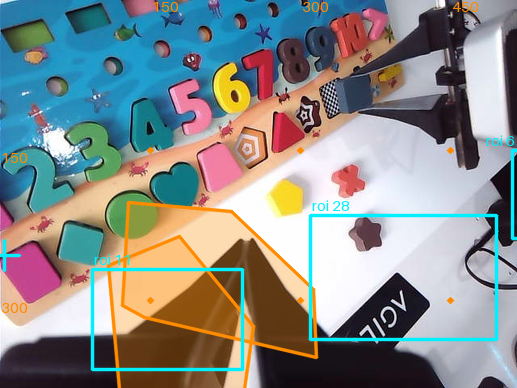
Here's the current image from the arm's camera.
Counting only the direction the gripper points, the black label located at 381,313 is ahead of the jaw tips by 207 millimetres.
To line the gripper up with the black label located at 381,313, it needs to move 131 millimetres to the right.
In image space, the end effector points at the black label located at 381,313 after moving down.
